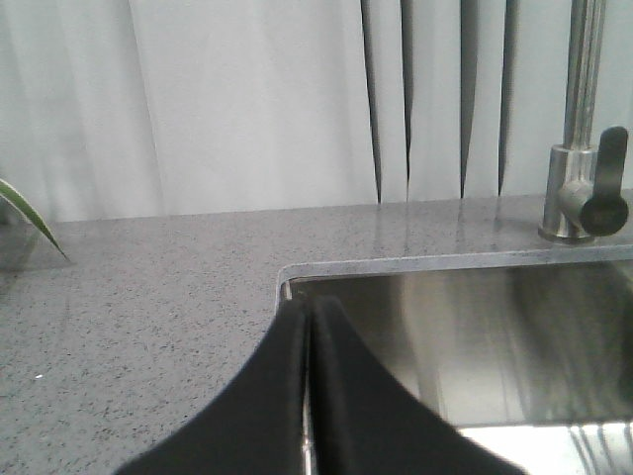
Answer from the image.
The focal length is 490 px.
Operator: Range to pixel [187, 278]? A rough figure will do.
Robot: 46 centimeters
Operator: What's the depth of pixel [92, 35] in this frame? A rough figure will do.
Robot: 56 centimeters
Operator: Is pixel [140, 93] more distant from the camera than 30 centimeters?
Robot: yes
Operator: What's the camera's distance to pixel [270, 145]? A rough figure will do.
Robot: 60 centimeters
